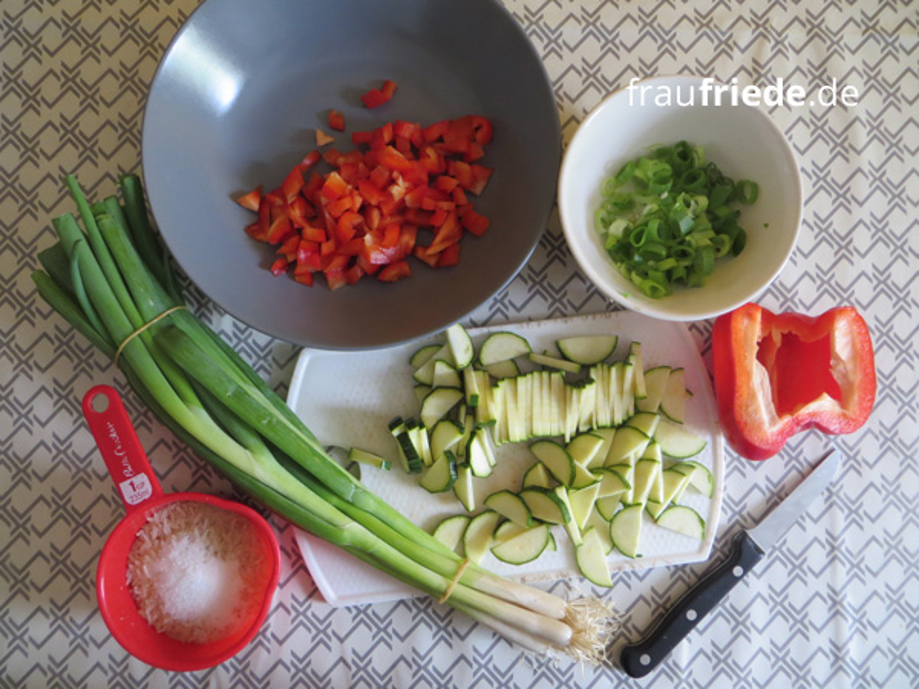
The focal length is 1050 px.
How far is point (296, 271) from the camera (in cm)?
62.4
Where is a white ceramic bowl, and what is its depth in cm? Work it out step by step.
Location: (722, 147)
Edges: (584, 120), (786, 261)
Span in the image = √((786 − 584)² + (261 − 120)²) = 246 px
Real span ≈ 14.5 cm
Depth = focal length × real span ÷ span in the image = 1050 × 14.5 ÷ 246 = 61.9 cm
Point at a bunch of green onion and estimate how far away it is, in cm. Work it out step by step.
Location: (262, 424)
Edges: (55, 245), (602, 659)
Span in the image = √((602 − 55)² + (659 − 245)²) = 686 px
Real span ≈ 39.1 cm
Depth = focal length × real span ÷ span in the image = 1050 × 39.1 ÷ 686 = 59.8 cm
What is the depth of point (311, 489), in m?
0.612
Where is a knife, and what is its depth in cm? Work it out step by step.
Location: (726, 573)
Edges: (627, 672), (838, 460)
Span in the image = √((838 − 627)² + (672 − 460)²) = 299 px
Real span ≈ 18.4 cm
Depth = focal length × real span ÷ span in the image = 1050 × 18.4 ÷ 299 = 64.6 cm
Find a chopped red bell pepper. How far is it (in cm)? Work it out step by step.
Location: (376, 201)
Edges: (259, 241), (492, 133)
Span in the image = √((492 − 259)² + (241 − 133)²) = 257 px
Real span ≈ 15.2 cm
Depth = focal length × real span ÷ span in the image = 1050 × 15.2 ÷ 257 = 62.1 cm
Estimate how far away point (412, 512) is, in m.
0.653
